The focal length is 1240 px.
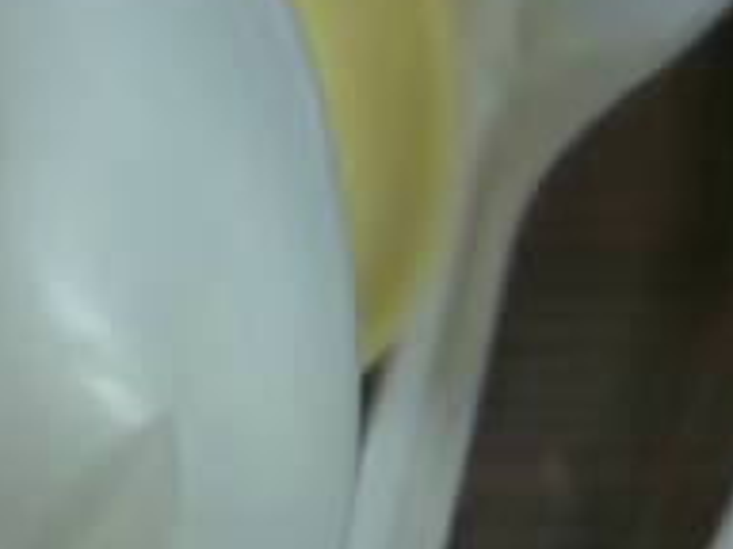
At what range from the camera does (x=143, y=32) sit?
97 millimetres

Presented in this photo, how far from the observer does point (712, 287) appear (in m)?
0.131

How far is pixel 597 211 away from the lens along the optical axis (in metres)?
0.129

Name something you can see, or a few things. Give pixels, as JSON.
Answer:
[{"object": "white spoon", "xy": [93, 291]}]

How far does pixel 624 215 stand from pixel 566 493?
0.099ft

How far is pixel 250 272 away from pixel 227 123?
12 mm

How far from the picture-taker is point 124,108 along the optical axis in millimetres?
97

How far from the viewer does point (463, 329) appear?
0.407 feet

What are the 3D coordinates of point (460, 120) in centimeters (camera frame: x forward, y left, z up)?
(11.1, -0.7, 1.3)

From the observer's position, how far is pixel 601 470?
136 millimetres

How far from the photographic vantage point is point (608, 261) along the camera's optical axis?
0.130m

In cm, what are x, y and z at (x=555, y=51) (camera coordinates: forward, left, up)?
(10.8, -1.5, 1.8)

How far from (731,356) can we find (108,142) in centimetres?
6.8

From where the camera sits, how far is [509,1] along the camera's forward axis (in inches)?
4.22
